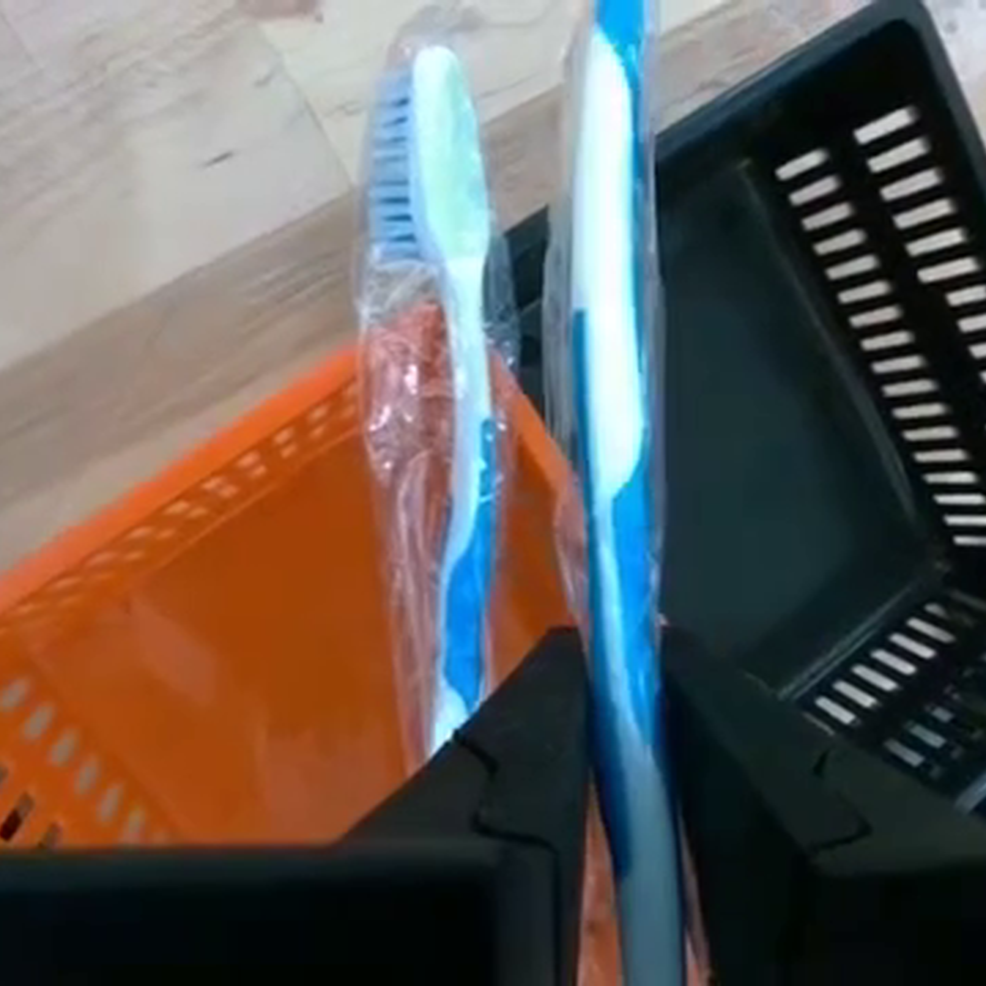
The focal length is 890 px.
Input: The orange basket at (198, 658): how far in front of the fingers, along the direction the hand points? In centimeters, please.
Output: ~6.9 centimeters.
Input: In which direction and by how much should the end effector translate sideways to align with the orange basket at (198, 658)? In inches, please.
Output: 3.2 inches to the left.
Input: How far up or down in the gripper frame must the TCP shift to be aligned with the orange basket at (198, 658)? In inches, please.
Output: 1.6 inches down.
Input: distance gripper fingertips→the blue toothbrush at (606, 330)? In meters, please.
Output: ~0.043 meters.
